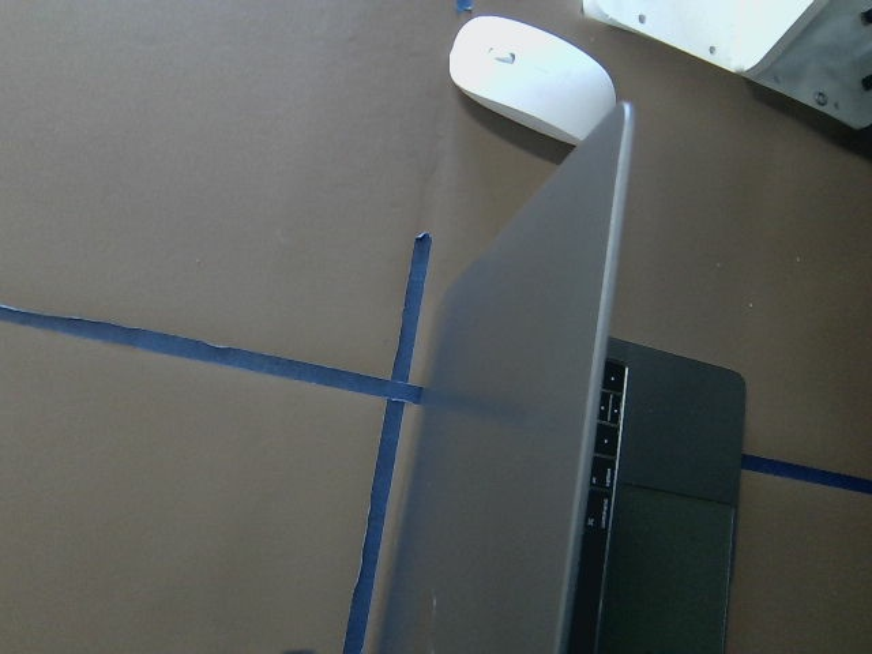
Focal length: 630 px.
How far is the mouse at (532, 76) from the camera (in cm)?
39.3
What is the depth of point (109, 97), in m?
0.310
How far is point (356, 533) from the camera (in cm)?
31.8
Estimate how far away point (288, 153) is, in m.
0.337
